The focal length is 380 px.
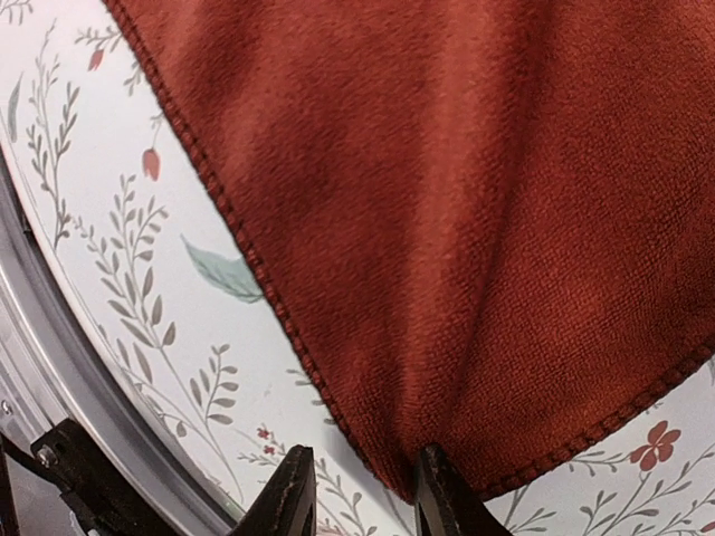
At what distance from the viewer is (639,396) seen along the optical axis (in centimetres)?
7.8

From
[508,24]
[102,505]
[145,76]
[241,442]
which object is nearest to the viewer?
[508,24]

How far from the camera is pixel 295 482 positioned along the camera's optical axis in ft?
0.246

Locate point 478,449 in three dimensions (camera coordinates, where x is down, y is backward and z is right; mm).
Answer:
(49, -90, 32)

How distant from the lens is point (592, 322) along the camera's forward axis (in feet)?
0.251

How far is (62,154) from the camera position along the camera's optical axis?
97 mm

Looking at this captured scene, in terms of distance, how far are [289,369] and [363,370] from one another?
0.068ft

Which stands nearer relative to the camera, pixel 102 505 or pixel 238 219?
pixel 238 219

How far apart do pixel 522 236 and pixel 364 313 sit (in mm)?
40

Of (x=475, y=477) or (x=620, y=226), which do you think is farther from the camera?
(x=475, y=477)

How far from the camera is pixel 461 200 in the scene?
0.244ft

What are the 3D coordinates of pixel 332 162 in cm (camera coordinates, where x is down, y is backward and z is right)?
(-2.3, -8.1, -0.6)

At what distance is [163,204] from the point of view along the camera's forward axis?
9.3cm

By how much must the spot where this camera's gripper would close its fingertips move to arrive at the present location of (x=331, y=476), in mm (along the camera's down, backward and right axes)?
(13, -13, -10)

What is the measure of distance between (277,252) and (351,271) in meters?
0.018

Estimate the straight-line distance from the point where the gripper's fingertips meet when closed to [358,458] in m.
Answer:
0.010

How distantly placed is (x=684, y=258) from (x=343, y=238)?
0.270ft

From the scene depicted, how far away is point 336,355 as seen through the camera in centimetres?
9.3

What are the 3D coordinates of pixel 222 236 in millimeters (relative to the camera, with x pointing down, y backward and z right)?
(-8, -92, -35)

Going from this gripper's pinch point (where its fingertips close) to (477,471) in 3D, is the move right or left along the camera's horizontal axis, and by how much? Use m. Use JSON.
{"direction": "right", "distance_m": 0.031}

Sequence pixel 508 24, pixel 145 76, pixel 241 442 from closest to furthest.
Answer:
pixel 508 24 < pixel 145 76 < pixel 241 442

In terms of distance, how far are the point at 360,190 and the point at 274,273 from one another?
0.029m

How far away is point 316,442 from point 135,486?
0.109 m

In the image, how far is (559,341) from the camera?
7.9 centimetres

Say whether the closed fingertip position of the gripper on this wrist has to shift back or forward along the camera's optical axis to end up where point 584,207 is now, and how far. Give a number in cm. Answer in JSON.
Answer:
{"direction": "back", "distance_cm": 2.1}

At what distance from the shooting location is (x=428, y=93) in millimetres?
74

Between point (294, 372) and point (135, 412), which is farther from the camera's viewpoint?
point (135, 412)
